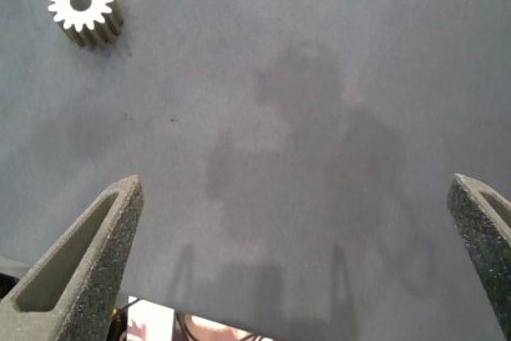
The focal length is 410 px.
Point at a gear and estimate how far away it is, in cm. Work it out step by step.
Pixel: (85, 8)
Endpoints: (55, 21), (116, 2)
Apparent span = sqrt((116 - 55)^2 + (21 - 2)^2) = 64 px
Physical span ≈ 4.1 cm
Distance = focal length * physical span / apparent span = 410 * 4.1 / 64 = 26.3 cm
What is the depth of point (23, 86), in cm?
28.0
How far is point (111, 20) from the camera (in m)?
0.27
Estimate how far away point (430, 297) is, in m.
0.28
